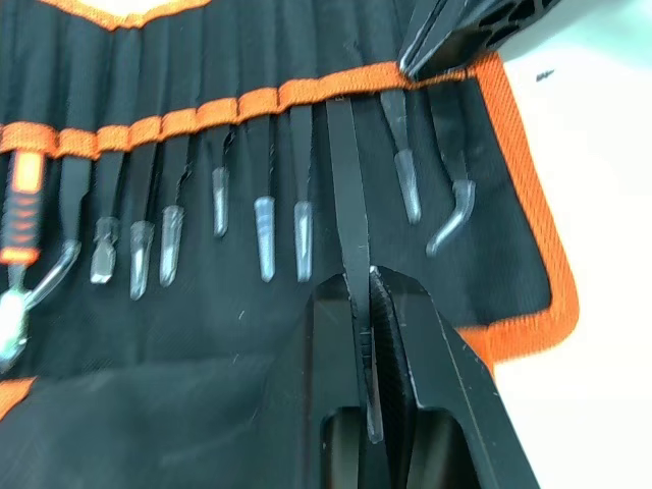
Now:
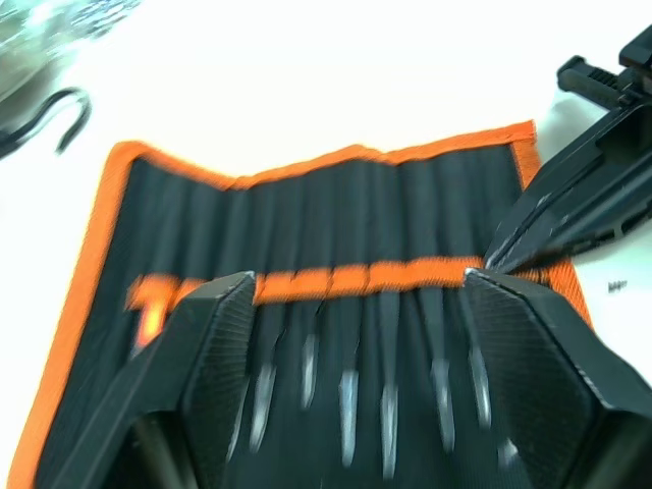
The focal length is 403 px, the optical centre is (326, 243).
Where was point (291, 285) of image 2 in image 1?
[194, 121]
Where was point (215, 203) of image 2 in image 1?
[100, 43]
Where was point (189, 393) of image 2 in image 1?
on the gripper
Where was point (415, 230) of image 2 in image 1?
[328, 45]
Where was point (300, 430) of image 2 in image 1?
[213, 261]
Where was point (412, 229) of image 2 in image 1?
[325, 44]
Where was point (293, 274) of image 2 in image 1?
[195, 110]
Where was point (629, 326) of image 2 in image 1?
[550, 111]
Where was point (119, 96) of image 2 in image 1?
out of view
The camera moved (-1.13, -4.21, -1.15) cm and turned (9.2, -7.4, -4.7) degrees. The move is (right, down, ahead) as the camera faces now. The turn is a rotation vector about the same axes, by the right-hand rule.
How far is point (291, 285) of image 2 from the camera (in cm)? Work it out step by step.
Same point in image 1: (194, 121)
Lens distortion: small
With the camera's turn undone = (194, 121) rotated by (-9.2, 7.4, 4.7) degrees = (260, 184)
Parallax in y = 184 - 285 = -101 px
Pixels from centre = 184 - 243 = -59 px
Depth = (focal length × move down - pixels from centre × move ahead) / parallax = (403 × (-4.21) - (-59) × (-1.15)) / (-101) = (-1696.63 - 67.85) / (-101) = -1764.48 / (-101) = 17.5 cm
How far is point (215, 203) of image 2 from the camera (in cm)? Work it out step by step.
Same point in image 1: (100, 43)
Lens distortion: small
With the camera's turn undone = (100, 43) rotated by (-9.2, 7.4, 4.7) degrees = (188, 113)
Parallax in y = 113 - 203 = -90 px
Pixels from centre = 113 - 243 = -130 px
Depth = (focal length × move down - pixels from centre × move ahead) / parallax = (403 × (-4.21) - (-130) × (-1.15)) / (-90) = (-1696.63 - 149.5) / (-90) = -1846.13 / (-90) = 20.5 cm
